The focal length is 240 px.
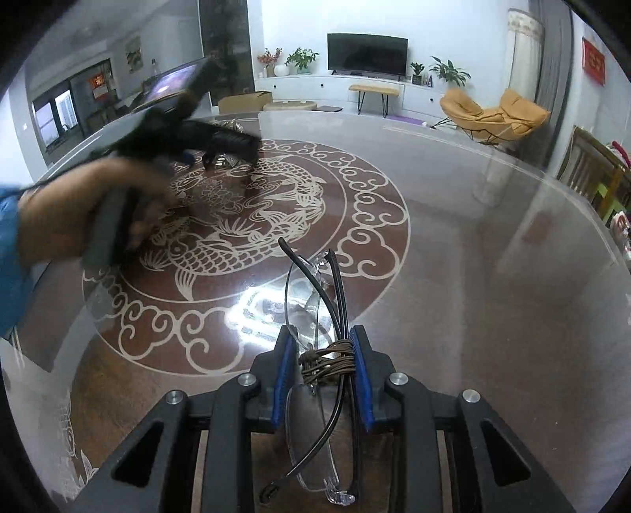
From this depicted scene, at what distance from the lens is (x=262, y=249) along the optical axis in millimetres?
161

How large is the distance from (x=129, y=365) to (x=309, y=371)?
110 millimetres

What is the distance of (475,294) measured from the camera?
0.13 meters

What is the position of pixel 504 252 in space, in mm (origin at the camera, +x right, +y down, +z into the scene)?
(148, -15, 152)

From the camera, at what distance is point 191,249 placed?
6.48 inches

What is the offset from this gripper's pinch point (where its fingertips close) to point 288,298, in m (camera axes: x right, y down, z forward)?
(-0.018, -0.021, 0.008)

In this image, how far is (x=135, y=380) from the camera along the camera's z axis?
100 millimetres

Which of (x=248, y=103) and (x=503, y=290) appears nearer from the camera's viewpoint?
(x=503, y=290)

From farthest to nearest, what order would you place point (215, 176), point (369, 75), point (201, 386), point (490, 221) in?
1. point (369, 75)
2. point (215, 176)
3. point (490, 221)
4. point (201, 386)

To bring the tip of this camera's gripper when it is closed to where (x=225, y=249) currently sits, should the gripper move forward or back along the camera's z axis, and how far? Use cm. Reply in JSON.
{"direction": "forward", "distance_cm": 3.3}

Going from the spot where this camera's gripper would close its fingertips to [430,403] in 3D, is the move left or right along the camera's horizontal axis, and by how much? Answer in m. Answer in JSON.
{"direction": "right", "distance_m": 0.033}

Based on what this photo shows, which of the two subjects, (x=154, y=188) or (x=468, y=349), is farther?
(x=154, y=188)

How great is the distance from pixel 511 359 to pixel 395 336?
7.4 centimetres

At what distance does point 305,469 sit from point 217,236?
16.3 cm

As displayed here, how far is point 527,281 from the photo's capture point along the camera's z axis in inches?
5.22

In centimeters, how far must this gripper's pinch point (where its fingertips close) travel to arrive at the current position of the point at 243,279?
5.9

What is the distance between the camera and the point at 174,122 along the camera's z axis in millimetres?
128

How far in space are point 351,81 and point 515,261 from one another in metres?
2.73

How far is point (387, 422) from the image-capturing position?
0.06 metres

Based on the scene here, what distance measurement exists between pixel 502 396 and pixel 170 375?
0.18 m

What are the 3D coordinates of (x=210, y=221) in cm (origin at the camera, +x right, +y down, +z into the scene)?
(-9.0, -4.1, 18.6)

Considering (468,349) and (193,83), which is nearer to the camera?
(468,349)

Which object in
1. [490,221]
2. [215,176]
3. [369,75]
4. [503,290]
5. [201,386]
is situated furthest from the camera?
[369,75]

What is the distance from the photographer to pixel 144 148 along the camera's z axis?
0.409 ft

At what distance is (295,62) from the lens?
2.05 meters

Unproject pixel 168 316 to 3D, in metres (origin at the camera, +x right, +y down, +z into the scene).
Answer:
(-0.093, 0.028, 0.128)

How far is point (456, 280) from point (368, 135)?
27.0 cm
